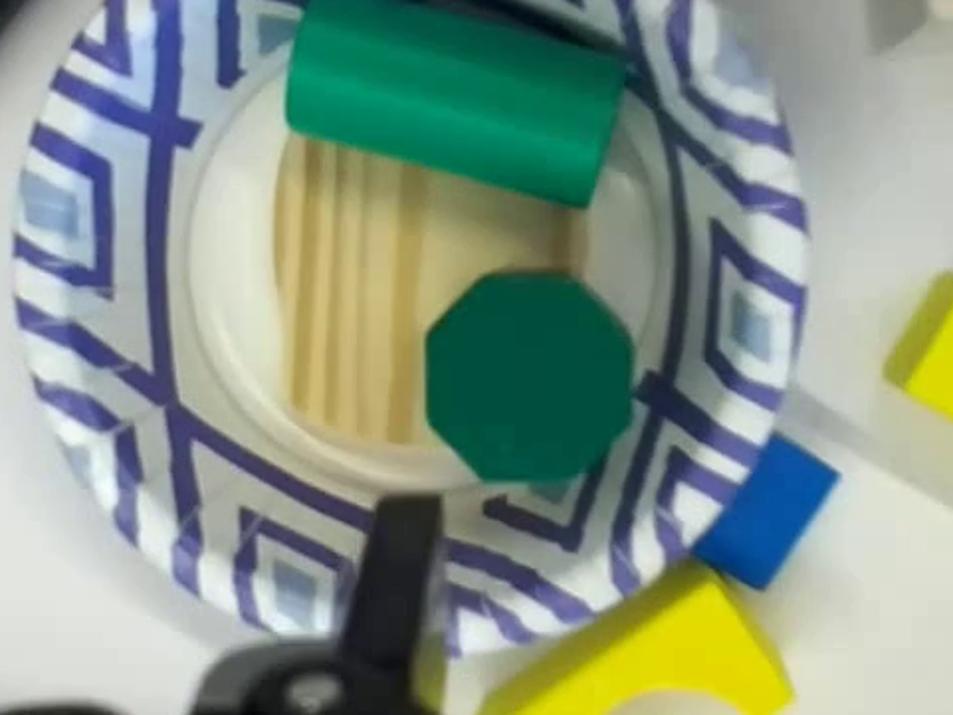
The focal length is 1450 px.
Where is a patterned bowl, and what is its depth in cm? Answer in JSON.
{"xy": [224, 494], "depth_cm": 29.4}
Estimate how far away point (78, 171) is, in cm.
28.3
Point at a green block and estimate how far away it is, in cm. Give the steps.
Location: (436, 88)
Edge pixels: (292, 48), (611, 134)
Size in pixels = √((611 - 292)² + (134 - 48)²) = 330 px
True size ≈ 6.2 cm
Distance from the camera = focal length × true size / size in pixels = 1450 × 6.2 / 330 = 27.2 cm
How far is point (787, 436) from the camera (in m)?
0.311
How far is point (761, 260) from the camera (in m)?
0.266
